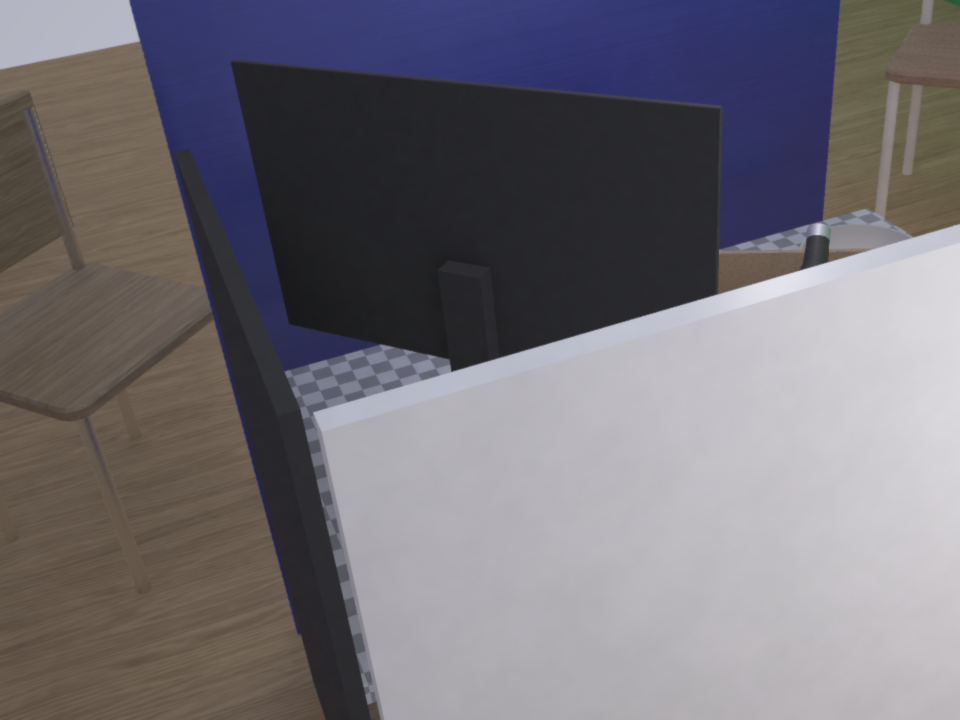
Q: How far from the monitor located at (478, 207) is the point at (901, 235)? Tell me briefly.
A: About 0.79 m.
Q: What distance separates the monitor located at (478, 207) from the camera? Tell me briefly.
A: The depth is 1.25 m.
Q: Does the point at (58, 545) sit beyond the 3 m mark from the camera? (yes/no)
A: No.
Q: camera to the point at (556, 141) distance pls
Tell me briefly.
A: Depth: 1.16 m.
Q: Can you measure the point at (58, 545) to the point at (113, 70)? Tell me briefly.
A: Close to 3.18 m.
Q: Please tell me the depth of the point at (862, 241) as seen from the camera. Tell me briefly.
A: Its depth is about 1.75 m.
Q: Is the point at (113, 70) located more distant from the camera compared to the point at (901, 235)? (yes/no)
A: Yes.
